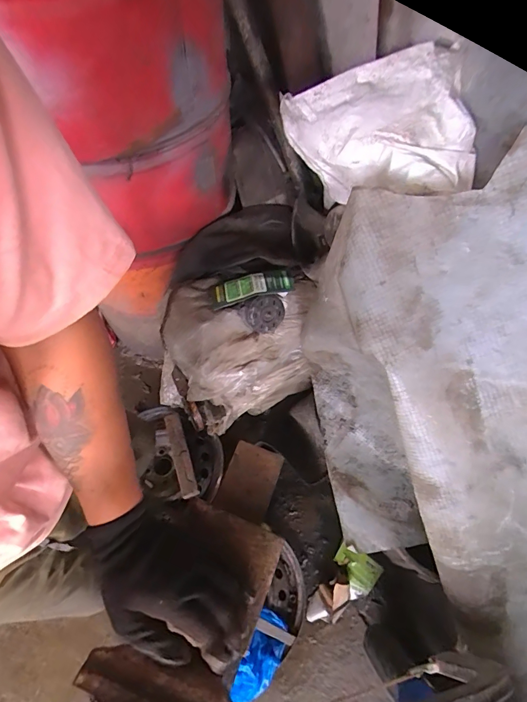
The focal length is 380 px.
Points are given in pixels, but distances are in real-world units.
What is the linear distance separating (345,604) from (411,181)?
1.177 m

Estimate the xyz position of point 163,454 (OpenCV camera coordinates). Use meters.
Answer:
(-0.332, 0.343, 1.266)

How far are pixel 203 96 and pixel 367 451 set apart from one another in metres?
0.989

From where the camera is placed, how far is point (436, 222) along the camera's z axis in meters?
0.655

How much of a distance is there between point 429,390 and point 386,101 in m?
0.516

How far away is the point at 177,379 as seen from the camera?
1.049 m

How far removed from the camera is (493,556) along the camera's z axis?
782 millimetres

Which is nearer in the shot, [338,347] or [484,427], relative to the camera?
[484,427]

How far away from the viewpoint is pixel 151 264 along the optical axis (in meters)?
1.067

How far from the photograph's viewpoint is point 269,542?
1.372ft

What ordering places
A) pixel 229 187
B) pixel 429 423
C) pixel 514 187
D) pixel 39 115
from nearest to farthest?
pixel 39 115
pixel 514 187
pixel 429 423
pixel 229 187

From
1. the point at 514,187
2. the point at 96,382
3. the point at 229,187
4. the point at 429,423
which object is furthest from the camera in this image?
the point at 229,187

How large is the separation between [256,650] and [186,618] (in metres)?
0.821

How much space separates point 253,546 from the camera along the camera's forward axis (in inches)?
16.37

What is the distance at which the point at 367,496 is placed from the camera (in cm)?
105.4

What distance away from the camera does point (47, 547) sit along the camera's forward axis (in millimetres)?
506

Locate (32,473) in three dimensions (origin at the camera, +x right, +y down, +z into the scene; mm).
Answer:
(-248, 132, 411)

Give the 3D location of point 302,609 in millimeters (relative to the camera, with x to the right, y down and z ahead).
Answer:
(106, 705, 1042)

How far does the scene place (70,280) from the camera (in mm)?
268

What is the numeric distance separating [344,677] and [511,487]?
0.762 m

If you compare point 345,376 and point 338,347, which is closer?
point 338,347

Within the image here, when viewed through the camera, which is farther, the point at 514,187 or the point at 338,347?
the point at 338,347

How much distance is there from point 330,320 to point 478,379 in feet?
0.997
